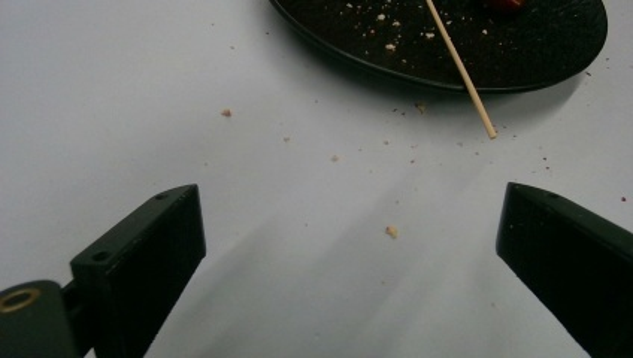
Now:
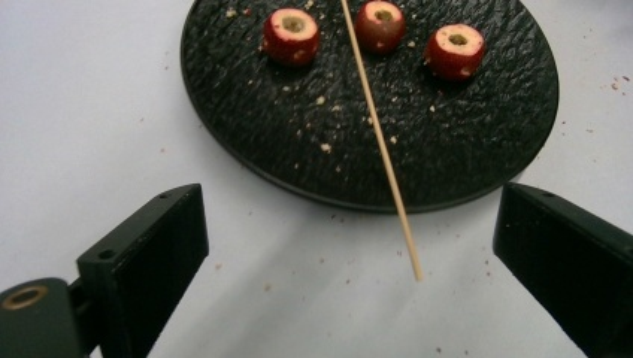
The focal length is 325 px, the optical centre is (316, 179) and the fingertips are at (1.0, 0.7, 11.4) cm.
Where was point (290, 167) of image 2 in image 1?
[361, 52]
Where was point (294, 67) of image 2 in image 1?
out of view
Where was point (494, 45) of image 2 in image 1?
out of view
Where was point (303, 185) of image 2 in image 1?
[376, 63]
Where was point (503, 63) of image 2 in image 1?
[550, 1]
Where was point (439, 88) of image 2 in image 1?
[490, 18]
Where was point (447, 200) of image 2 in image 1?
[510, 86]
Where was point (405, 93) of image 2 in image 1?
[458, 19]
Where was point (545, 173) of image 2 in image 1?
[594, 96]
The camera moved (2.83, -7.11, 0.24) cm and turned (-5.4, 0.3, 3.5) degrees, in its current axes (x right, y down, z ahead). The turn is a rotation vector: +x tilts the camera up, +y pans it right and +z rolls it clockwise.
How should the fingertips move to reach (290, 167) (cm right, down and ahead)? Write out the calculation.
In image 1: (361, 52)
Lens distortion: small
Corrected for the turn = (361, 52) rotated by (5.4, -0.3, -3.5) degrees = (352, 13)
Shift in y = 13 - 167 = -154 px
Pixels from centre = 13 - 179 = -166 px
Depth = (focal length * move down - pixels from centre * move ahead) / shift = (325 * (-7.11) - (-166) * 0.24) / (-154) = (-2310.75 - (-39.84)) / (-154) = -2270.91 / (-154) = 14.7 cm
Right of the camera = (x - centre x) * depth / focal length = (290 - 316) * 14.7 / 325 = -1.2 cm
Down from the camera = (y - centre y) * depth / focal length = (167 - 179) * 14.7 / 325 = -0.5 cm
Offset = (right, down, depth) - fingertips = (-1.2, -0.5, 14.7) - (1.0, 0.7, 11.4) = (-2.2, -1.2, 3.3) cm
Between the fingers? no
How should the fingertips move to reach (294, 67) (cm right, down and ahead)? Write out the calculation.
In image 1: out of view, so can't triangulate
Depth ≈ 18.5 cm
Right of the camera = (x - centre x) * depth / focal length = (294 - 316) * 18.5 / 325 = -1.3 cm
Down from the camera = (y - centre y) * depth / focal length = (67 - 179) * 18.5 / 325 = -6.4 cm
Offset = (right, down, depth) - fingertips = (-1.3, -6.4, 18.5) - (1.0, 0.7, 11.4) = (-2.3, -7.1, 7.1) cm
Between the fingers? no
